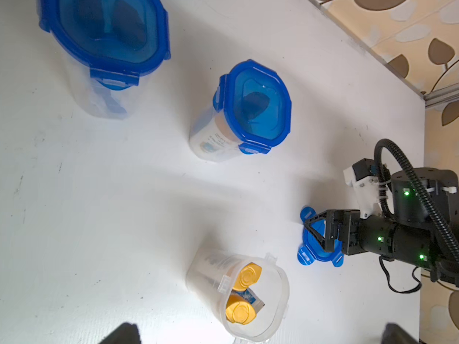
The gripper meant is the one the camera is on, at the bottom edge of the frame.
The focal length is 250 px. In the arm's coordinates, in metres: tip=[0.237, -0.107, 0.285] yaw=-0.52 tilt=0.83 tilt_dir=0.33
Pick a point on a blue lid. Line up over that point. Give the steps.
Blue lid: pixel (105, 15)
Spot straight below the gripper: (136, 260)
Offset right in the picture ≈ -0.054 m
Offset up in the picture ≈ 0.209 m
Picture right, in the arm's axes = (cos(yaw), sin(yaw)) = (cos(-0.52), sin(-0.52)) = (0.868, -0.497)
Picture up, in the arm's axes = (-sin(yaw), cos(yaw)) = (0.497, 0.868)
Move = offset right × picture right + offset up × picture up = -0.054 × (0.868, -0.497) + 0.209 × (0.497, 0.868) = (0.057, 0.208) m
Goal = tip + move = (0.237, -0.107) + (0.057, 0.208) = (0.294, 0.101) m
Length of the move = √(0.057² + 0.208²) = 0.216 m
Lined up before moving (within 0.02 m)? 0.216 ≥ 0.02, so no
